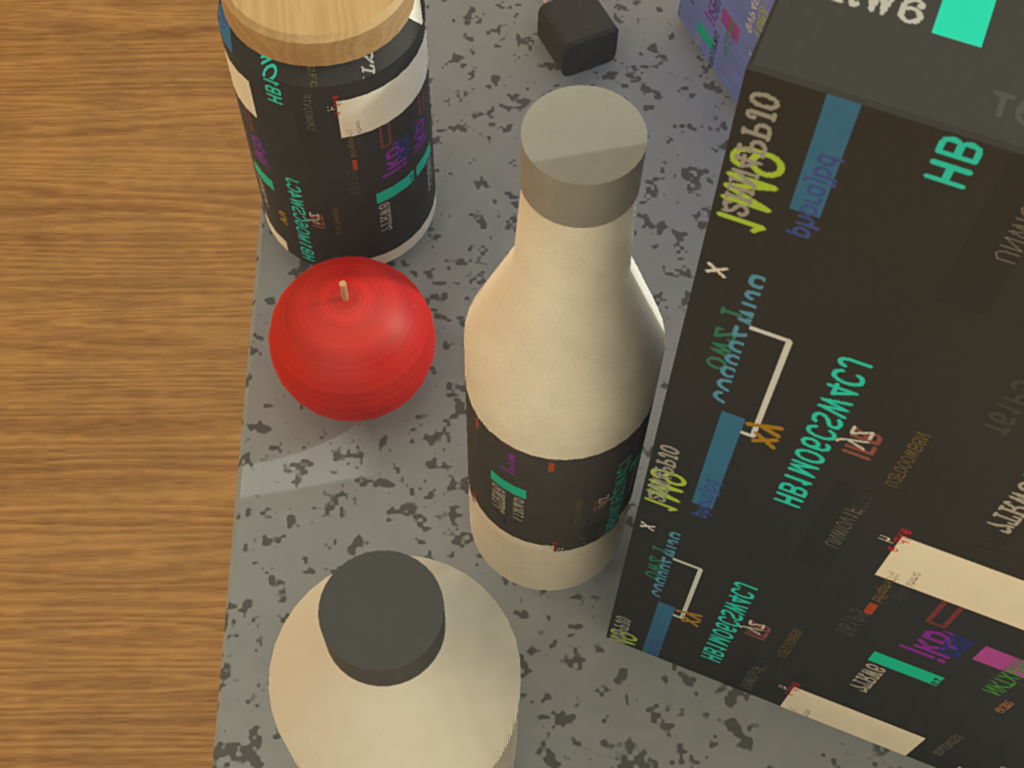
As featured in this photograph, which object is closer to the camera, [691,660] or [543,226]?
[543,226]

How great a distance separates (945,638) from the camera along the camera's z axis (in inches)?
14.93

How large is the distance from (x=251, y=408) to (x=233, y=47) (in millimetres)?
146

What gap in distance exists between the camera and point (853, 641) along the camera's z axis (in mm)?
407

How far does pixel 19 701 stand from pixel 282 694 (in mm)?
1090

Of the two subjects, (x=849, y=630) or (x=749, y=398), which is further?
(x=849, y=630)

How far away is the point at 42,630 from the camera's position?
136.1 centimetres

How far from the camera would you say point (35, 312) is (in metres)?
1.54

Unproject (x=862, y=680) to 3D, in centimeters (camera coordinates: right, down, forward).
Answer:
(11.3, 9.6, 43.0)

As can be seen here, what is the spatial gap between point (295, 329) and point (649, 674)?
7.17 inches

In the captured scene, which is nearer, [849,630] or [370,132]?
[849,630]

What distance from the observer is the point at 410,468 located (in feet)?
1.72

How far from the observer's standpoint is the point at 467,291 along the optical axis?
56.6 cm

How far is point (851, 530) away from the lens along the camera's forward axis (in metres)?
0.35

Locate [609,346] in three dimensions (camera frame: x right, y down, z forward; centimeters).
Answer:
(2.7, -1.0, 36.5)

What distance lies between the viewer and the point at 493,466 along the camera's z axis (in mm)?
425

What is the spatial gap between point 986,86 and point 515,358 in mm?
174
